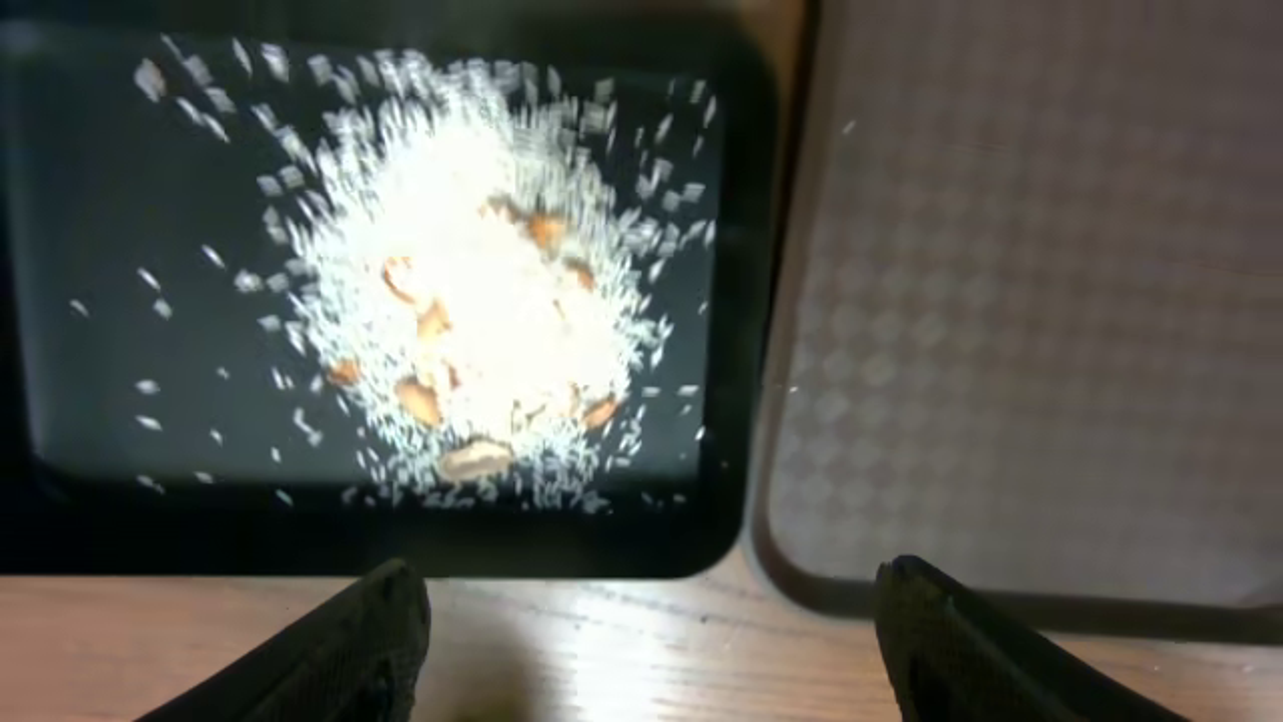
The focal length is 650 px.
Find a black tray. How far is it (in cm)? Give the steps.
Location: (87, 522)
Endpoints: (15, 285), (767, 291)
Size in the image = √((767 − 15)² + (291 − 285)²) = 752 px
Physical size ≈ 26.5 cm
Depth = focal length × physical size ÷ size in the image = 650 × 26.5 ÷ 752 = 22.9 cm
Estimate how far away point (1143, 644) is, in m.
0.299
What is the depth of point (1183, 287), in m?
0.272
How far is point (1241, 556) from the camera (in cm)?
29.7
